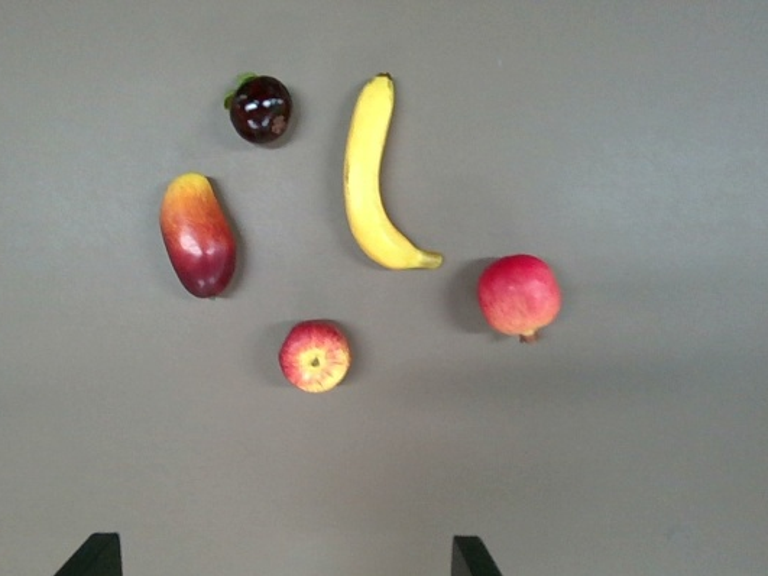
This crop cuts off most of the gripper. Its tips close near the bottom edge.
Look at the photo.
the banana near (372, 181) left/right of gripper:
right
the apple near (317, 356) height off gripper centerline, wrist view:
up by 2.6 centimeters
TCP to the apple near (317, 356) along tool axis:
38.5 centimeters
gripper line to the banana near (372, 181), vertical (wrist cam):
up by 19.4 centimeters
